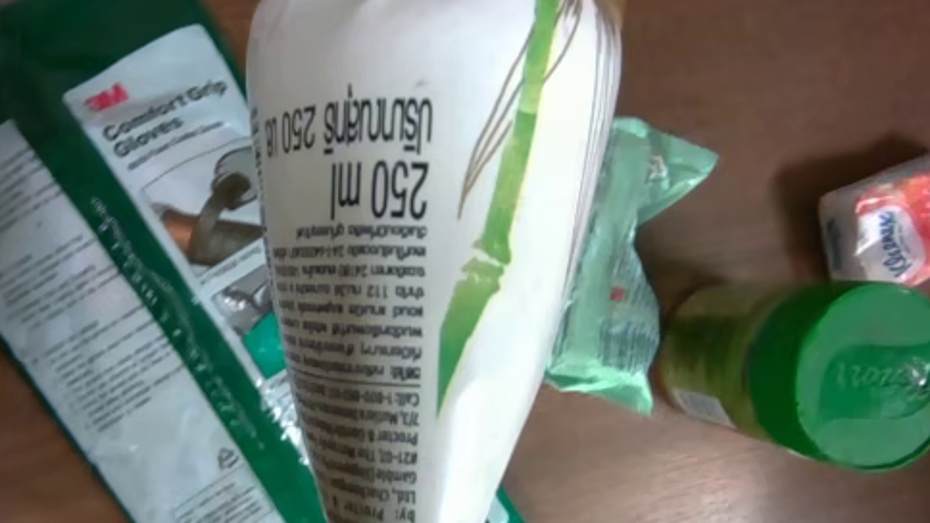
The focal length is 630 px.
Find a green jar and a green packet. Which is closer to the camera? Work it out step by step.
Green jar: pixel (819, 366), depth ≈ 20.8 cm
Green packet: pixel (656, 166), depth ≈ 24.7 cm
Compare the depths: 20.8 < 24.7
Closer to the camera: green jar
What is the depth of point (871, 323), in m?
0.211
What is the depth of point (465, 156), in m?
0.060
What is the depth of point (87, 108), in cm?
23.3
